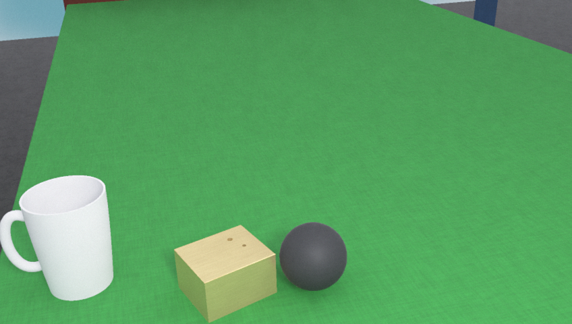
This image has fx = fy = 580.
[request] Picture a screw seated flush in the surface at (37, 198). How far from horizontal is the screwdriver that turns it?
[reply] 2 deg
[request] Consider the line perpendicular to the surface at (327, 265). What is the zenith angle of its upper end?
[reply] 74 deg
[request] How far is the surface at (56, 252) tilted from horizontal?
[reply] 86 deg
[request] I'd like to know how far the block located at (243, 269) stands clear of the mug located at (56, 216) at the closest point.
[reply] 6.7 centimeters
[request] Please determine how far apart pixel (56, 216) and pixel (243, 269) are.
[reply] 17.5 centimeters
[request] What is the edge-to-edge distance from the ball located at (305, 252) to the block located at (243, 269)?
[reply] 0.6 centimeters
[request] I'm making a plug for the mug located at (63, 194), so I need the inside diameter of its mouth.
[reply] 7.4 centimeters
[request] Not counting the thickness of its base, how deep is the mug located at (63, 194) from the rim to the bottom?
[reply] 9.9 centimeters
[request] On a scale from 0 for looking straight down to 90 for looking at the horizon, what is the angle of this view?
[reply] 64 deg
